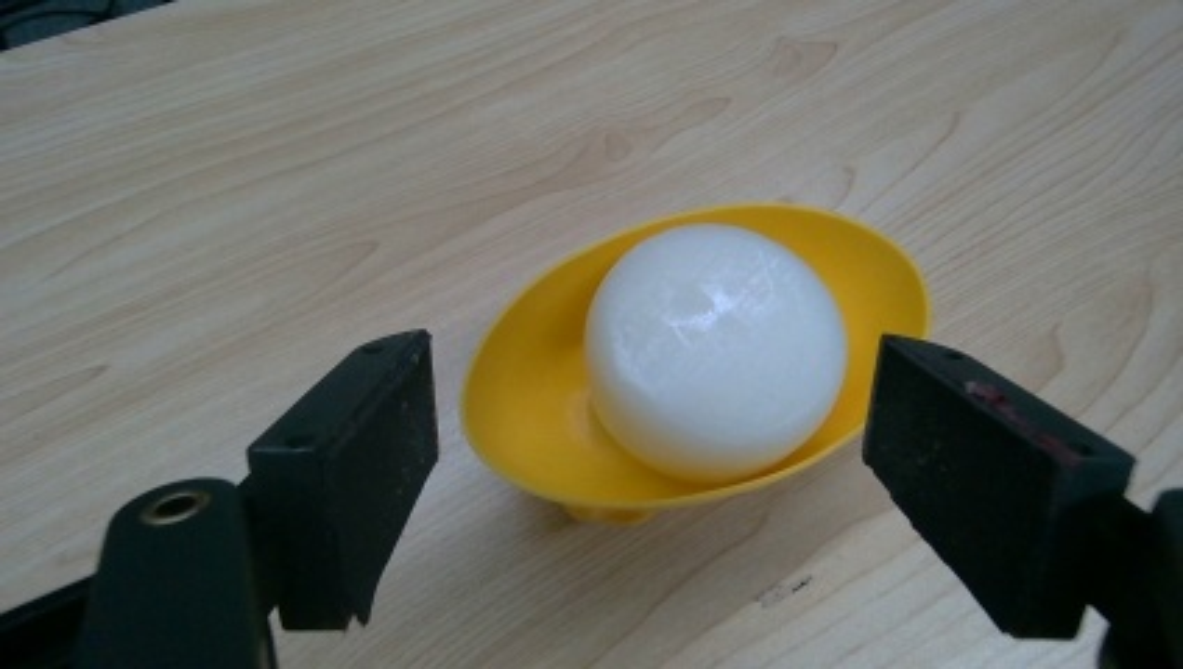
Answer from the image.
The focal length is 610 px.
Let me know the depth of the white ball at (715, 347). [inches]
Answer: Depth: 5.6 inches.
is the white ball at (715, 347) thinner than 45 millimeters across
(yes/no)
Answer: no
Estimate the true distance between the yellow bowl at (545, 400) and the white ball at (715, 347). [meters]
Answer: 0.054 meters or so.
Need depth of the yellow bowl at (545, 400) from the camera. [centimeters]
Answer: That's 17.1 centimeters.
